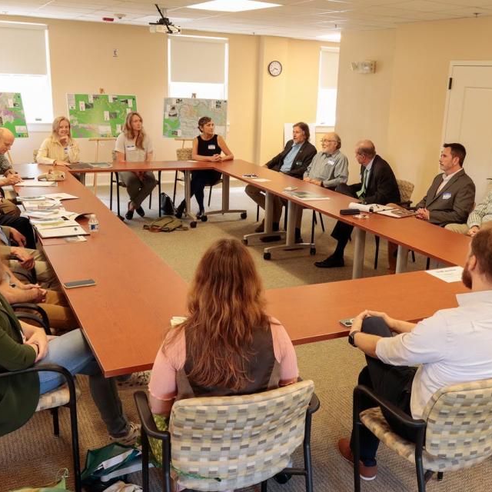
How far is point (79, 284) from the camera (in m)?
2.842
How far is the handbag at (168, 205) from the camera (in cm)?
726.6
